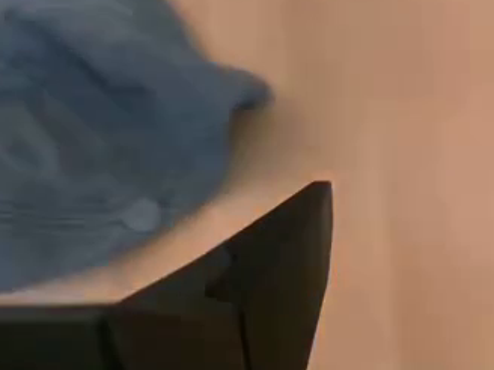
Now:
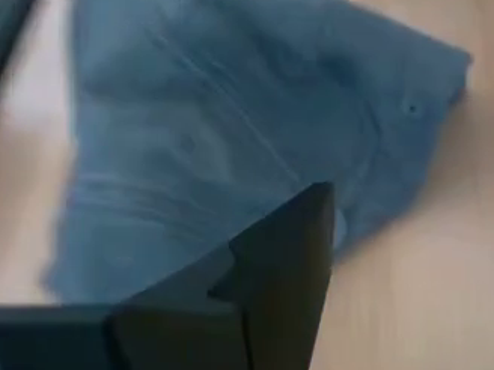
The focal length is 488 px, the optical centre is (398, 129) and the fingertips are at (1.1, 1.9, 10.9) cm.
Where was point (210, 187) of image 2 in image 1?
[44, 188]
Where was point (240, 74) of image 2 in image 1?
[63, 84]
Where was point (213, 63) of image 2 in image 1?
[36, 74]
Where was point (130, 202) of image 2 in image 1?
out of view
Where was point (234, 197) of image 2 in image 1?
[67, 195]
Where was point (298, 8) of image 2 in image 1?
[103, 35]
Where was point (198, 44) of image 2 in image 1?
[16, 58]
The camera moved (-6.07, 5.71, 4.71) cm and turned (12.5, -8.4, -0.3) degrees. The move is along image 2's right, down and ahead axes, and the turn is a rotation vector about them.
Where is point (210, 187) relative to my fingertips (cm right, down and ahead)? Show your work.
Match in image 1: (44, 188)
Lens distortion: small
With the camera's turn undone = (44, 188) rotated by (-12.5, 8.4, 0.3) degrees = (129, 289)
Disparity in y = 289 − 187 = 102 px
Pixels from centre = 289 − 129 = 160 px
Depth = (focal length × move down − pixels from centre × move ahead) / disparity = (488 × 5.71 − 160 × 4.71) / 102 = (2786.48 − 753.6) / 102 = 2032.88 / 102 = 19.9 cm
Right of the camera = (x − centre x) × depth / focal length = (210 − 398) × 19.9 / 488 = -7.7 cm
Down from the camera = (y − centre y) × depth / focal length = (187 − 129) × 19.9 / 488 = 2.4 cm
From the fingertips = (right, down, depth) − fingertips = (-7.7, 2.4, 19.9) − (1.1, 1.9, 10.9) = (-8.8, 0.5, 9.0) cm
Between the fingers? no
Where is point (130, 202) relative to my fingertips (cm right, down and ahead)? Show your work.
Match in image 1: out of view, so can't triangulate
Estimated depth ≈ 18.9 cm
Right of the camera = (x − centre x) × depth / focal length = (130 − 398) × 18.9 / 488 = -10.4 cm
Down from the camera = (y − centre y) × depth / focal length = (202 − 129) × 18.9 / 488 = 2.8 cm
From the fingertips = (right, down, depth) − fingertips = (-10.4, 2.8, 18.9) − (1.1, 1.9, 10.9) = (-11.5, 0.9, 8.0) cm
Between the fingers? no
